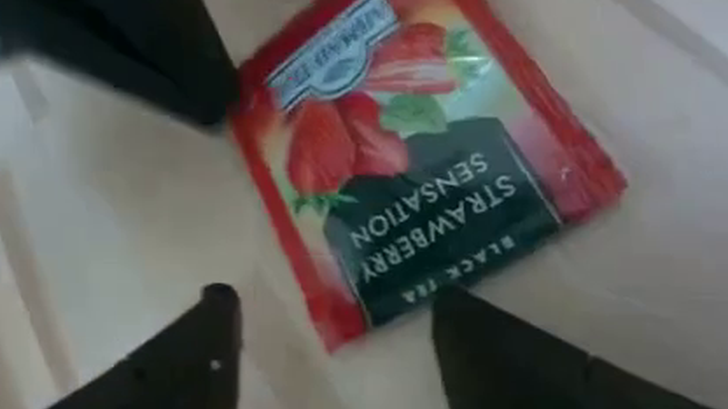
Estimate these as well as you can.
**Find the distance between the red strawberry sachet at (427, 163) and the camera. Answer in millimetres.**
117 mm

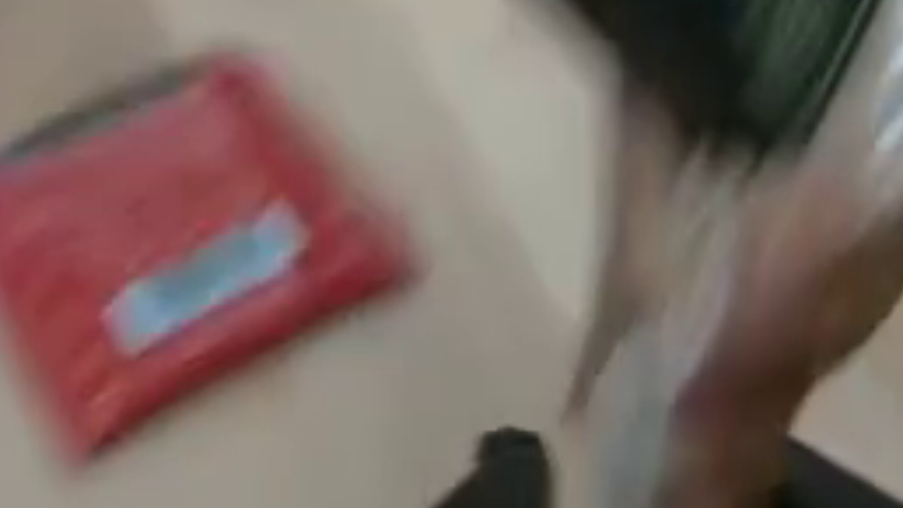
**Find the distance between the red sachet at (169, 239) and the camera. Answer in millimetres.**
198 mm

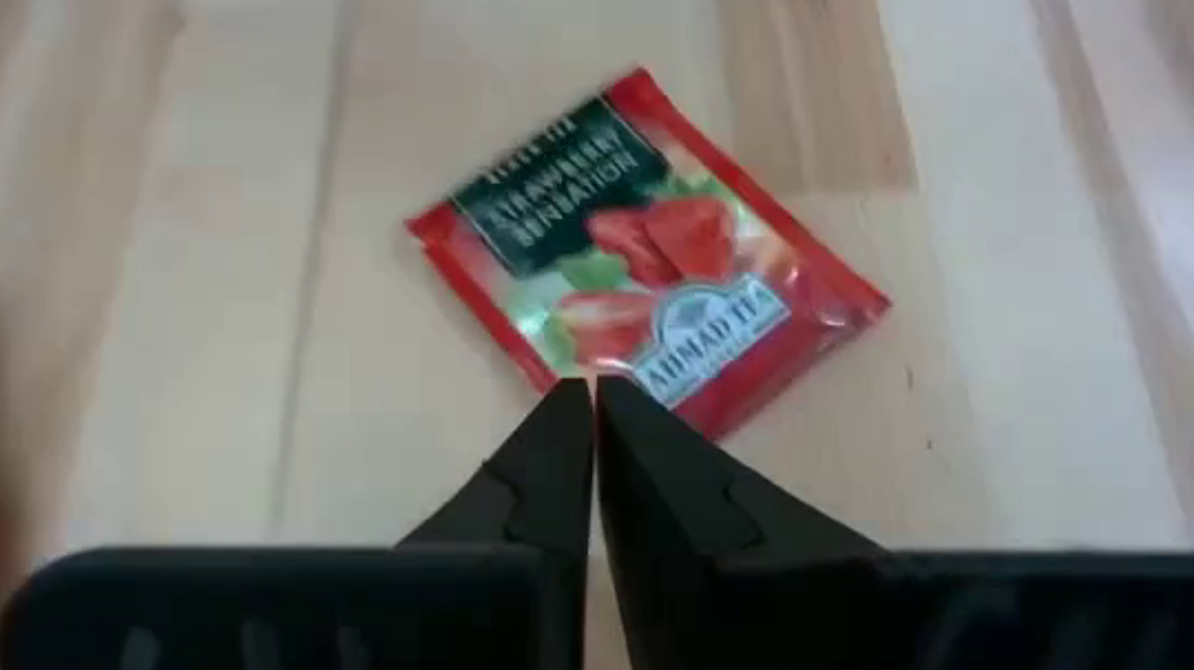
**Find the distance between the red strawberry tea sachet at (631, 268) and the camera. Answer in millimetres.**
148 mm

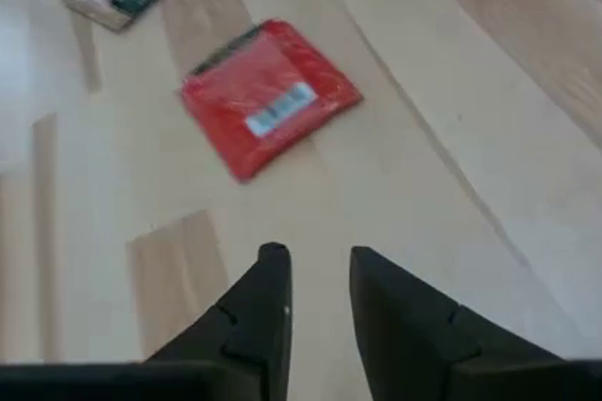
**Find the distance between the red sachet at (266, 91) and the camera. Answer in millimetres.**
211 mm

